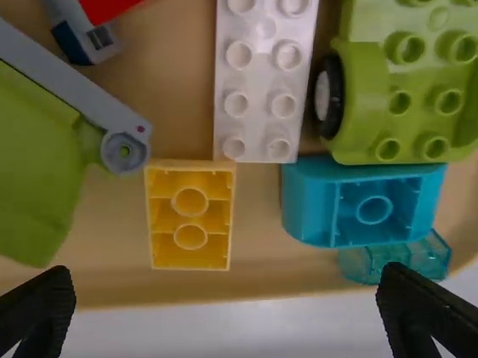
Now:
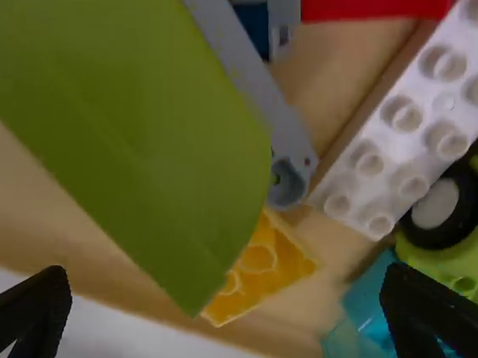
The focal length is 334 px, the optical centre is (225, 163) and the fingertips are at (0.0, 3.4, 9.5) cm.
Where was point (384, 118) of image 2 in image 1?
[224, 62]
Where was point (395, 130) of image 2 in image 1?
[237, 67]
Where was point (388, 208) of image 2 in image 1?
[278, 132]
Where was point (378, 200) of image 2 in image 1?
[266, 129]
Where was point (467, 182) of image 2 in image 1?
[329, 66]
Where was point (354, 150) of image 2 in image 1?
[220, 98]
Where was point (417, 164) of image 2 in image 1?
[276, 83]
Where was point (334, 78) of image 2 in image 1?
[179, 52]
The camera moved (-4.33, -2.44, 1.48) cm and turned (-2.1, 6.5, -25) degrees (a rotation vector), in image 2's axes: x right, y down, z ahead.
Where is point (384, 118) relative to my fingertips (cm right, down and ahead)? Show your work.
Same point in image 1: (224, 62)
Lens distortion: small
With the camera's turn undone = (224, 62) rotated by (2.1, -6.5, 25) degrees = (233, 50)
Parallax in x = 233 − 384 = -151 px
Pixels from centre = 233 − 225 = 8 px
Depth = (focal length × move right − pixels from centre × move ahead) / parallax = (334 × (-4.33) − 8 × 1.48) / (-151) = (-1446.22 − 11.84) / (-151) = -1458.06 / (-151) = 9.7 cm
Right of the camera = (x − centre x) × depth / focal length = (384 − 225) × 9.7 / 334 = 4.6 cm
Down from the camera = (y − centre y) × depth / focal length = (118 − 163) × 9.7 / 334 = -1.3 cm
Offset = (right, down, depth) − fingertips = (4.6, -1.3, 9.7) − (0.0, 3.4, 9.5) = (4.6, -4.7, 0.2) cm
If I closed now, would that point be between the fingertips? no
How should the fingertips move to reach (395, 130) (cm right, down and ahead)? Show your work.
Same point in image 1: (237, 67)
Lens distortion: small
With the camera's turn undone = (237, 67) rotated by (2.1, -6.5, 25) degrees = (243, 61)
Parallax in x = 243 − 395 = -152 px
Pixels from centre = 243 − 225 = 18 px
Depth = (focal length × move right − pixels from centre × move ahead) / parallax = (334 × (-4.33) − 18 × 1.48) / (-152) = (-1446.22 − 26.64) / (-152) = -1472.86 / (-152) = 9.7 cm
Right of the camera = (x − centre x) × depth / focal length = (395 − 225) × 9.7 / 334 = 4.9 cm
Down from the camera = (y − centre y) × depth / focal length = (130 − 163) × 9.7 / 334 = -1.0 cm
Offset = (right, down, depth) − fingertips = (4.9, -1.0, 9.7) − (0.0, 3.4, 9.5) = (4.9, -4.4, 0.2) cm
If I closed now, would that point be between the fingertips? no
